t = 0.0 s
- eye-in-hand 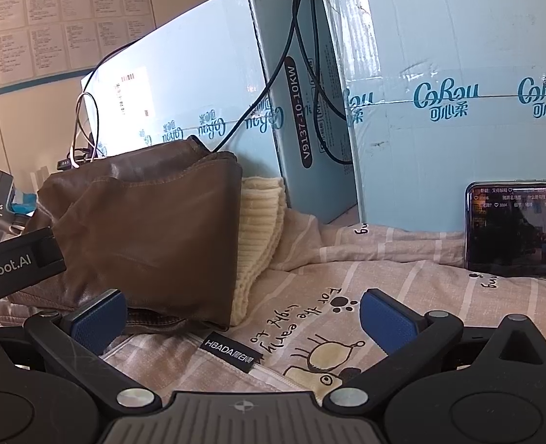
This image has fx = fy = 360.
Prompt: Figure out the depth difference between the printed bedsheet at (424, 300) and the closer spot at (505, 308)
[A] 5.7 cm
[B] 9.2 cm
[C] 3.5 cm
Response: C

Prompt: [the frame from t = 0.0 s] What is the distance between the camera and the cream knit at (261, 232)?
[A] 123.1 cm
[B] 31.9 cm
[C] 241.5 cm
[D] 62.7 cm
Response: B

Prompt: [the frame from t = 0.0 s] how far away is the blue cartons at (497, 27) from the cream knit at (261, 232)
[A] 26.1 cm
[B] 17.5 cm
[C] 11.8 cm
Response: A

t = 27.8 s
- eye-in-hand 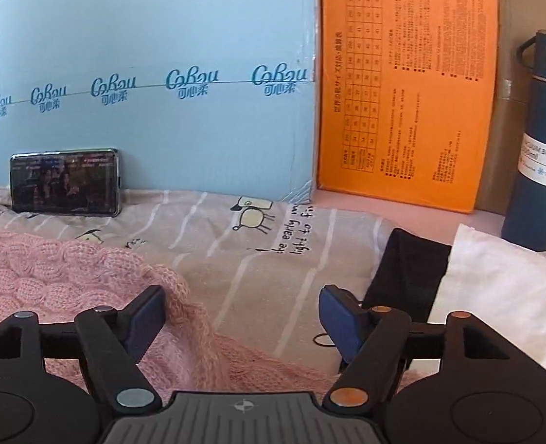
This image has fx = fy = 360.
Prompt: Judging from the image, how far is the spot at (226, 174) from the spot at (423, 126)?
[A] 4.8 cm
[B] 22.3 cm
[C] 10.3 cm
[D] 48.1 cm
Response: B

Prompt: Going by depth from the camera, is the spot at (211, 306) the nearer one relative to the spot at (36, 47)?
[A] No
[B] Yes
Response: B

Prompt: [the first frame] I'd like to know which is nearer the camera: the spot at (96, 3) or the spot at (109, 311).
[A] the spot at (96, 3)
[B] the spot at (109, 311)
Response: B

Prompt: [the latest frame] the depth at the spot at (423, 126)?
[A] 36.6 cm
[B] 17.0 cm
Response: A

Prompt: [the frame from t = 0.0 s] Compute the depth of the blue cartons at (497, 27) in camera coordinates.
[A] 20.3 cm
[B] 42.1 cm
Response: A

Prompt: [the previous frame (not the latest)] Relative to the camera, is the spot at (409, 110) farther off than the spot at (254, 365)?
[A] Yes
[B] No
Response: A

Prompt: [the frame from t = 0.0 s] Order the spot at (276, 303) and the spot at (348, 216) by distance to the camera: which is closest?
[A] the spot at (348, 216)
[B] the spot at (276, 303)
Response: B

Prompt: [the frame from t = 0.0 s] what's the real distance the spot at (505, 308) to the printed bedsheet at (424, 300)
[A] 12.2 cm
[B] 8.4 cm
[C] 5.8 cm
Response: C

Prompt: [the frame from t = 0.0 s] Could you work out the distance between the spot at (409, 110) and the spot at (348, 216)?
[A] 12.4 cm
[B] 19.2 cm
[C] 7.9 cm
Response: B

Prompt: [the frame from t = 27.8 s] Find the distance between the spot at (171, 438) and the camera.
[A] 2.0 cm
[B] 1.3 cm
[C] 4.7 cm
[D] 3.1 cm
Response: C

